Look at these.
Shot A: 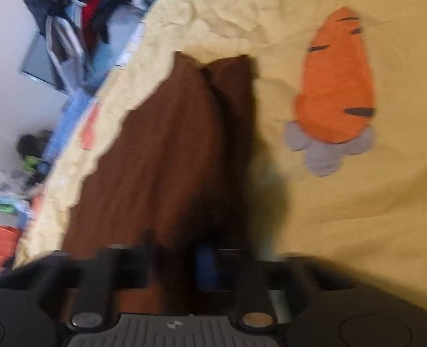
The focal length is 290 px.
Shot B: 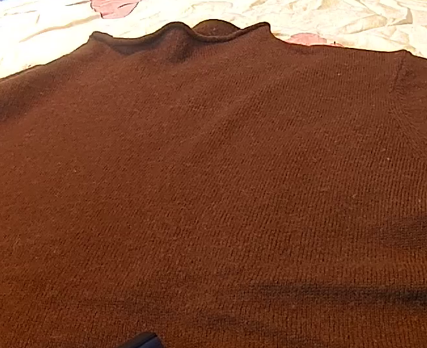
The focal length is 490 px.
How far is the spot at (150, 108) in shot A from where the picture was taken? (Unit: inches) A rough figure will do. Estimated at 10 inches.
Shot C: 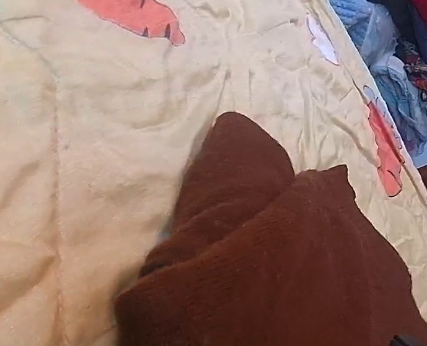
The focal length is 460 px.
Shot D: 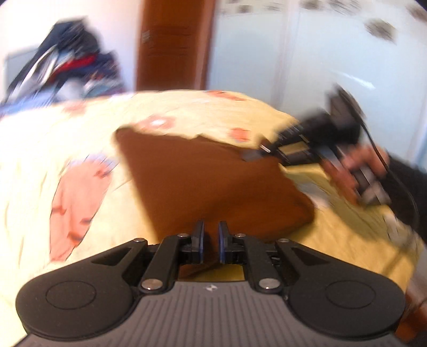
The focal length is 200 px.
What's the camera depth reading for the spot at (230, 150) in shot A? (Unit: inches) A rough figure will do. It's 6 inches away.
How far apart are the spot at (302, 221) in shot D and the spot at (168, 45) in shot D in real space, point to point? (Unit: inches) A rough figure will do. approx 107 inches
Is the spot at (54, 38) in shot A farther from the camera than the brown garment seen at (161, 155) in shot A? yes
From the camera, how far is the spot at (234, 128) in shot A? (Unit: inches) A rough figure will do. I'd estimate 7 inches.
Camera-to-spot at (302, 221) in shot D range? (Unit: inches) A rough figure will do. 8 inches or so.
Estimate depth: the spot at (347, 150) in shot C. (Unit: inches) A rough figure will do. Around 15 inches.
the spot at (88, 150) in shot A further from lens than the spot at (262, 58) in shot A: yes
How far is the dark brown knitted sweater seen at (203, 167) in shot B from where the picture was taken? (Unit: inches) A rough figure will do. I'd say 9 inches.
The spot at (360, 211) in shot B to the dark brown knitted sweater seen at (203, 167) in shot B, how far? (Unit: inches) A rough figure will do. It's about 3 inches.
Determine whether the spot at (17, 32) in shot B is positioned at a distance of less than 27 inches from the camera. yes
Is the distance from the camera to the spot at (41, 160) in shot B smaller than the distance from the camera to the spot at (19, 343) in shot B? no
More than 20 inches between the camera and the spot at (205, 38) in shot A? no
